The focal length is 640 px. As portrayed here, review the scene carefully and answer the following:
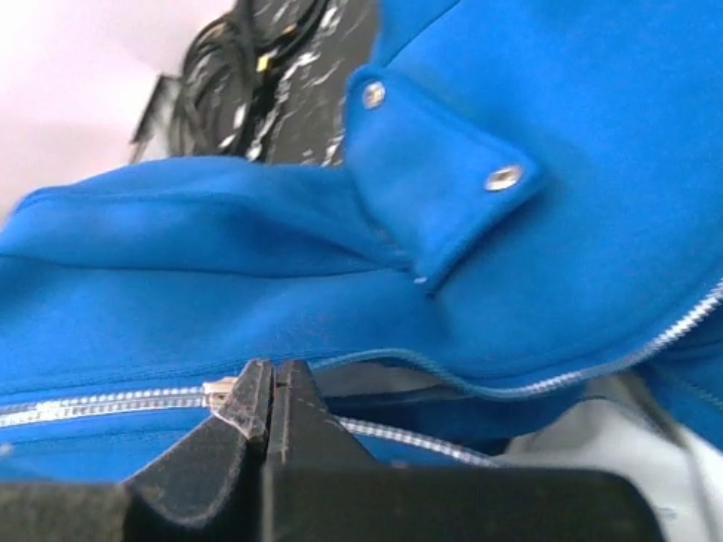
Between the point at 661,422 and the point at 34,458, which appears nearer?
the point at 34,458

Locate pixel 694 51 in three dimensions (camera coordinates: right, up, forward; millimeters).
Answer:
(111, 73, 226)

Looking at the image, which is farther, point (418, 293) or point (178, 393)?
point (418, 293)

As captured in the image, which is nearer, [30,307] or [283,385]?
[283,385]

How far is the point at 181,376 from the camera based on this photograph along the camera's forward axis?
17.6 centimetres

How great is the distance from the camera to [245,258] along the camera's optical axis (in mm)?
226

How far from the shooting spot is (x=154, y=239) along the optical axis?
210 millimetres

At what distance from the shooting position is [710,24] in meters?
0.224

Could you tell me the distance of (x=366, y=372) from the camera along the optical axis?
20.2cm

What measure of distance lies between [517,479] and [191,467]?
0.057 m

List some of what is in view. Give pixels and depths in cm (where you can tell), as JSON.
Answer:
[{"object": "snap", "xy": [500, 178], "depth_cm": 24.2}, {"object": "metal zipper slider", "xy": [222, 391]}, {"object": "zipper strip", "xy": [22, 413], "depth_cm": 16.4}, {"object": "jacket", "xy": [600, 70], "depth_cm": 25.0}]

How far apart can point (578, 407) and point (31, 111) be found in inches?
26.94

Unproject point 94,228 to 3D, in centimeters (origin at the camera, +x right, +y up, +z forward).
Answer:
(-8.8, 1.4, 20.6)

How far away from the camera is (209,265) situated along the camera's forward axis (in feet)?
0.716

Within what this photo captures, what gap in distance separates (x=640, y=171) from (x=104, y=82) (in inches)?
26.24

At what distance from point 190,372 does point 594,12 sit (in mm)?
205

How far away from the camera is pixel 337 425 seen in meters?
0.099

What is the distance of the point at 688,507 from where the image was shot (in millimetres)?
249
